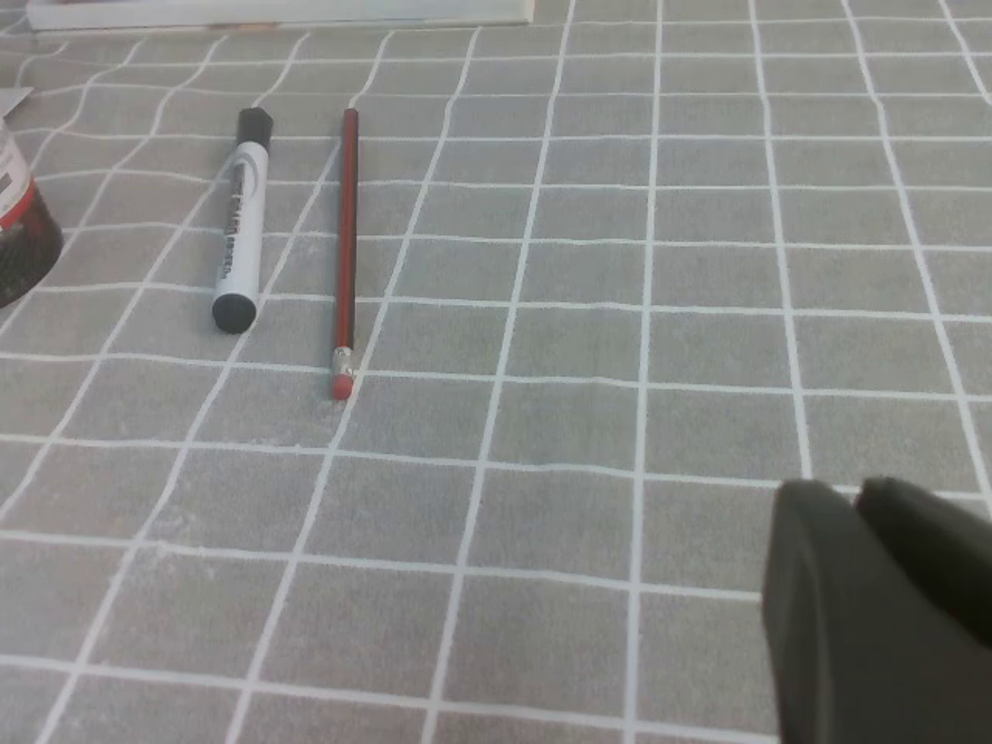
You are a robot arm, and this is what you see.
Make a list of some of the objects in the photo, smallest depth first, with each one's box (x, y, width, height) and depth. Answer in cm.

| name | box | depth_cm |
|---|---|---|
| red pencil | [332, 108, 26, 292] | 31.4 |
| white dry-erase marker | [212, 107, 61, 226] | 33.7 |

